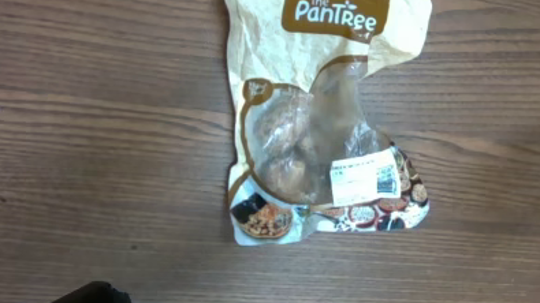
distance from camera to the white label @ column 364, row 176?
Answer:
around 30.6 cm
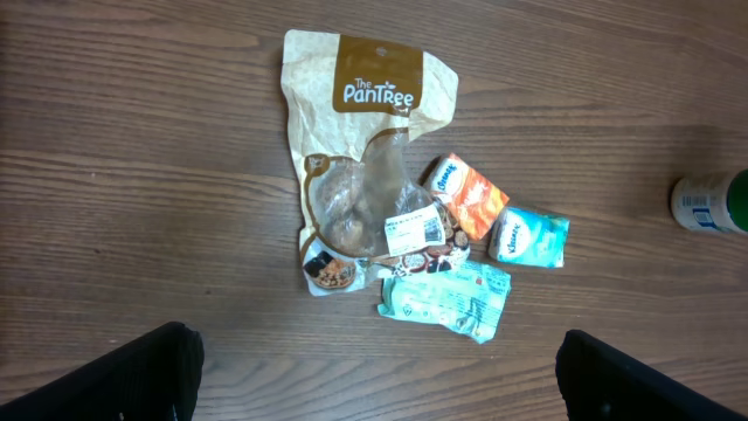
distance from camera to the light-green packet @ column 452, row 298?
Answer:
around 34.5 cm
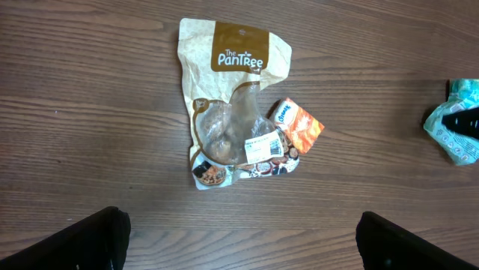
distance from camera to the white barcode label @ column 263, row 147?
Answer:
around 30.8 cm
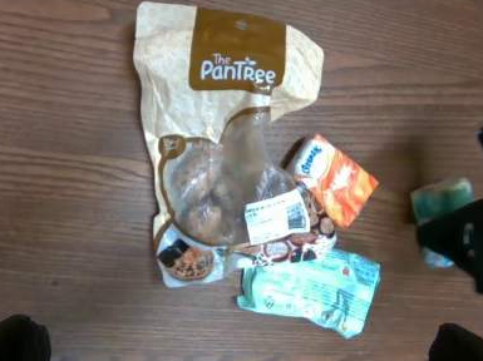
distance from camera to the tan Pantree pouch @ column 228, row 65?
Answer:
around 28.6 cm
